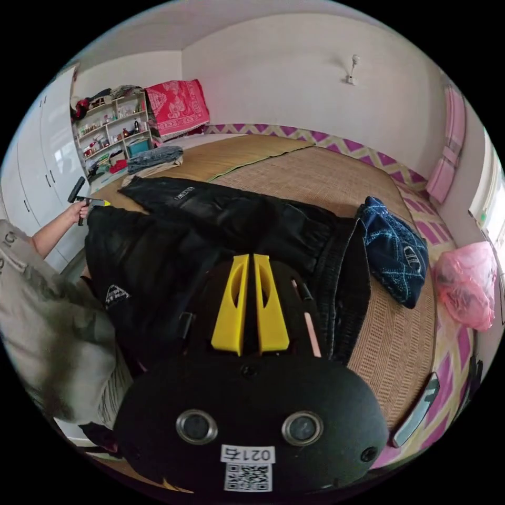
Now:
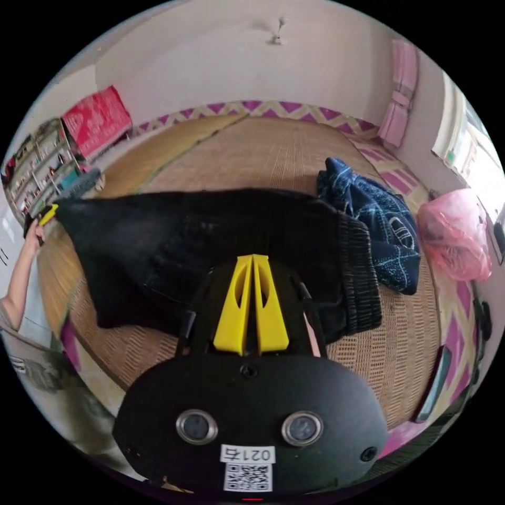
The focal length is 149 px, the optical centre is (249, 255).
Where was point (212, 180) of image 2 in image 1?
[278, 188]
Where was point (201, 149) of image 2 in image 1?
[271, 163]
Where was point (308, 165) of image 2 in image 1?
[354, 199]
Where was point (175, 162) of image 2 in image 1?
[250, 167]
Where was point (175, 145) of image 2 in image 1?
[250, 153]
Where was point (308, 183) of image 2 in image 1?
[350, 211]
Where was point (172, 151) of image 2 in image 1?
[247, 158]
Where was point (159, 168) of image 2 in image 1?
[236, 167]
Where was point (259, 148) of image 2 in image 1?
[318, 175]
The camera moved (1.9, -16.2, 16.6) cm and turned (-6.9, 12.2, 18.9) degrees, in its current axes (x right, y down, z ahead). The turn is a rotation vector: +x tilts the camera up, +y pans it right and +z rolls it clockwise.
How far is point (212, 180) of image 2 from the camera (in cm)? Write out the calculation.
Match in image 1: (278, 188)
Lens distortion: too large to triangulate
Depth ≈ 64.1 cm
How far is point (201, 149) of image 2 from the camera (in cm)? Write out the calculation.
Match in image 1: (271, 163)
Lens distortion: too large to triangulate
Depth ≈ 90.5 cm
